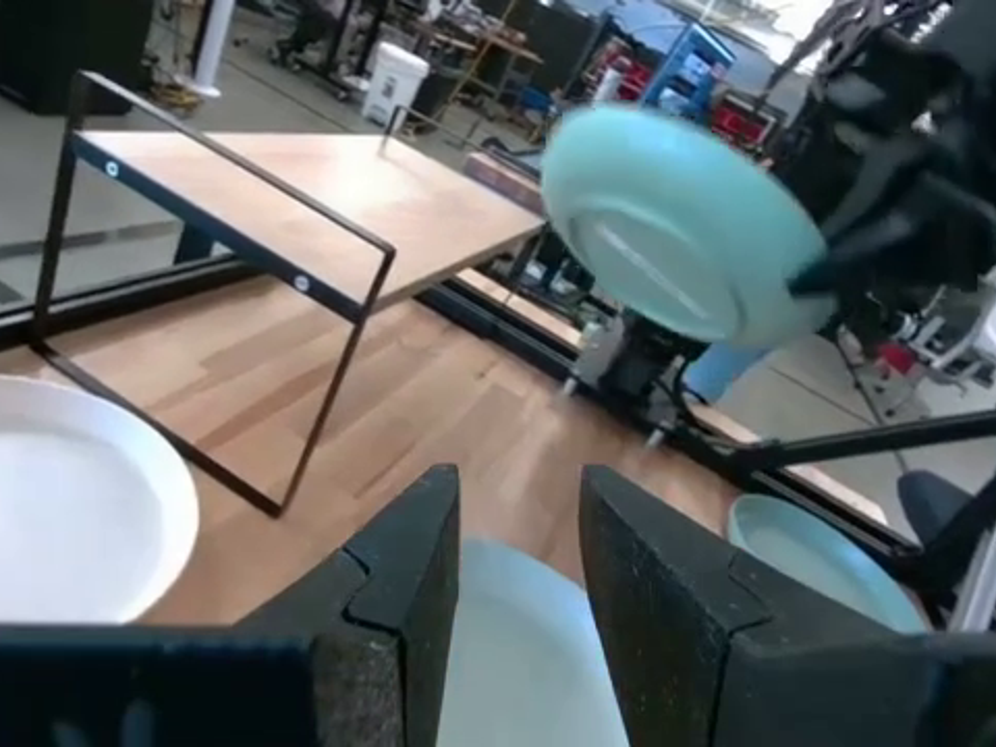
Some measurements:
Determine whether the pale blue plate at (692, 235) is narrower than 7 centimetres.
Nope
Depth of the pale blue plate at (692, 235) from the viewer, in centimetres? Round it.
Close to 34 centimetres.
